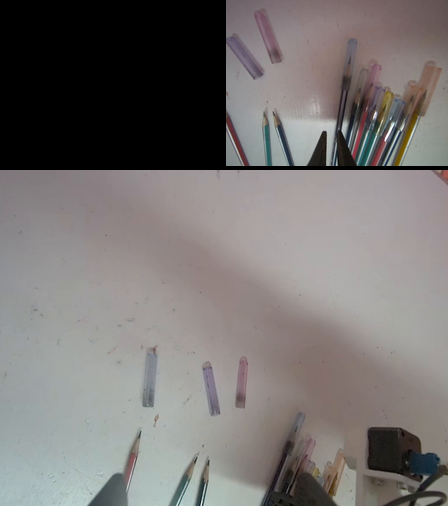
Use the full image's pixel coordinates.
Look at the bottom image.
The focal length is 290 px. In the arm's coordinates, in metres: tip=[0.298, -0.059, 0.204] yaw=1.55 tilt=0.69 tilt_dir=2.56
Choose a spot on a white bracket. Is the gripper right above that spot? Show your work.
White bracket: at (358, 454)
Going straight down, the gripper lands at: (128, 406)
Error right in the image ≈ 0.168 m
Error up in the image ≈ -0.032 m
Image right, in the arm's axes = (cos(yaw), sin(yaw)) = (cos(1.55), sin(1.55)) = (0.021, 1.000)
Image up, in the arm's axes = (-sin(yaw), cos(yaw)) = (-1.000, 0.021)
Move = error right · image right + error up · image up = 0.168 · (0.021, 1.000) + (-0.032) · (-1.000, 0.021) = (0.036, 0.167) m
New position = tip + move = (0.298, -0.059) + (0.036, 0.167) = (0.334, 0.108) m
Distance to move = √(0.036² + 0.167²) = 0.171 m
Lined up (within 0.02 m)? 0.171 ≥ 0.02, so no
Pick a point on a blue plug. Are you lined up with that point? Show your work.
Blue plug: at (424, 460)
Going straight down, the gripper lands at: (128, 406)
Error right in the image ≈ 0.190 m
Error up in the image ≈ -0.028 m
Image right, in the arm's axes = (cos(yaw), sin(yaw)) = (cos(1.55), sin(1.55)) = (0.021, 1.000)
Image up, in the arm's axes = (-sin(yaw), cos(yaw)) = (-1.000, 0.021)
Move = error right · image right + error up · image up = 0.190 · (0.021, 1.000) + (-0.028) · (-1.000, 0.021) = (0.032, 0.189) m
New position = tip + move = (0.298, -0.059) + (0.032, 0.189) = (0.330, 0.130) m
Distance to move = √(0.032² + 0.189²) = 0.192 m
Lined up (within 0.02 m)? 0.192 ≥ 0.02, so no
